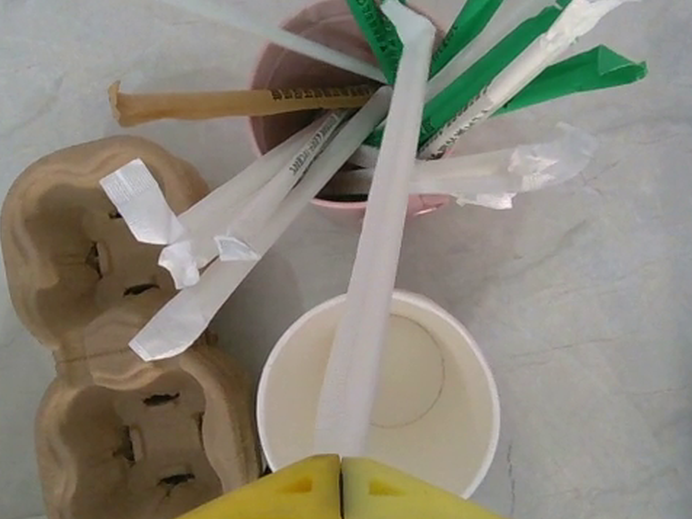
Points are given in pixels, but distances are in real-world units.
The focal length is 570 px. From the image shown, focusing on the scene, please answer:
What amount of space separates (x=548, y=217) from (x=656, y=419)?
0.132m

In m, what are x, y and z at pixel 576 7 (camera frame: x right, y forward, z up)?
(0.063, 0.157, 0.068)

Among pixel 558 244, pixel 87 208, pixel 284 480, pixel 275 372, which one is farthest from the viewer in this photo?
pixel 558 244

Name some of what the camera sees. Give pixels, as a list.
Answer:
- white wrapped straw [375,212]

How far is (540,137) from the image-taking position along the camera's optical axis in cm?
34.6

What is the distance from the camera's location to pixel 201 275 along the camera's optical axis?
17.8 cm

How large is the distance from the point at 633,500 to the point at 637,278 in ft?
0.423

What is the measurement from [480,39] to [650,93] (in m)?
0.185

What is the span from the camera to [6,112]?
1.264ft

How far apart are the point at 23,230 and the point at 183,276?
0.172m

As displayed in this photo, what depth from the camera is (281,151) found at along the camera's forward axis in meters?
0.232

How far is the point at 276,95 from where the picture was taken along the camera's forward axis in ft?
0.786

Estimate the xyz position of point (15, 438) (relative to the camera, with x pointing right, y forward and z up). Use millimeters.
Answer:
(-222, 372, -120)

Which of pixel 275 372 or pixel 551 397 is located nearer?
pixel 275 372

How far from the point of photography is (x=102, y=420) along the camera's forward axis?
12.13 inches

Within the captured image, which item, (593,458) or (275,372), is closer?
(275,372)

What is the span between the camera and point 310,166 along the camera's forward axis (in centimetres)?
23.6

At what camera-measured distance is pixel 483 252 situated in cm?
34.6
